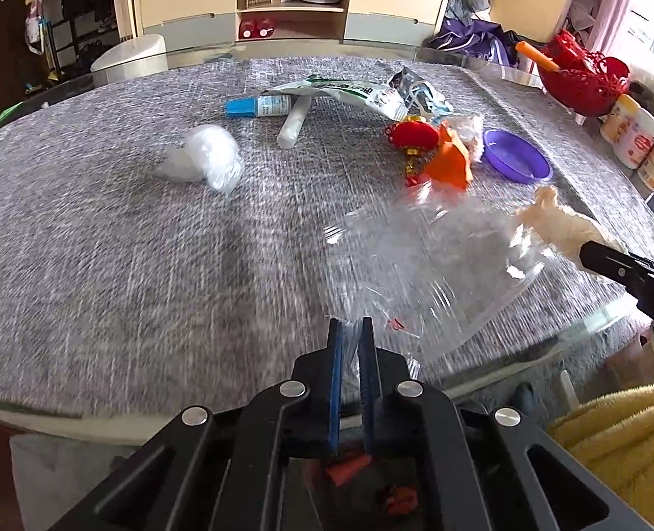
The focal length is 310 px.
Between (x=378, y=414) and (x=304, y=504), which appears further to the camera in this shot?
(x=304, y=504)

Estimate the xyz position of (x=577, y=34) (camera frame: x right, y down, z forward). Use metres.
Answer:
(1.471, -1.372, 1.020)

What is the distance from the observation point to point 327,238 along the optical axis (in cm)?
18.1

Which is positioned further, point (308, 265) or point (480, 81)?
point (480, 81)

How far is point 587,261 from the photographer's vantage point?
0.487 feet

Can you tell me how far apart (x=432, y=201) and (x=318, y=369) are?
0.150m

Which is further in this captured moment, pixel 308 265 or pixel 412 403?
pixel 308 265

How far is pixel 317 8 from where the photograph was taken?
1.082 metres

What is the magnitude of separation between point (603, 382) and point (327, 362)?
808mm

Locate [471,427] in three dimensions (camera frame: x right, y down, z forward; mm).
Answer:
(36, 43, 68)

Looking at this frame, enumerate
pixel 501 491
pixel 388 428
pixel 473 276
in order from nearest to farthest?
1. pixel 501 491
2. pixel 388 428
3. pixel 473 276

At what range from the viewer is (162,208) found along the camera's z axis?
0.186 m

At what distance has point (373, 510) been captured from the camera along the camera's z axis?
1.143 feet

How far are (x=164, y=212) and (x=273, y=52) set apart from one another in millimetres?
299

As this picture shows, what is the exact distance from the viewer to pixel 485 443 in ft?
0.203

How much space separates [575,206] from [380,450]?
0.289 metres

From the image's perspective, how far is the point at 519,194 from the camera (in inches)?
8.85

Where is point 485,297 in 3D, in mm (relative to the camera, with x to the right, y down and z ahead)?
(90, 19, 162)

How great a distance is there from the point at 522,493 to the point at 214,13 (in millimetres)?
1580

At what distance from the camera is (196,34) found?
1.044 meters

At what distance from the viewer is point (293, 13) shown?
1191mm

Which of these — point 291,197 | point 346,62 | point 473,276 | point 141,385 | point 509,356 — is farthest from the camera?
point 346,62

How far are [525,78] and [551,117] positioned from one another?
169 millimetres
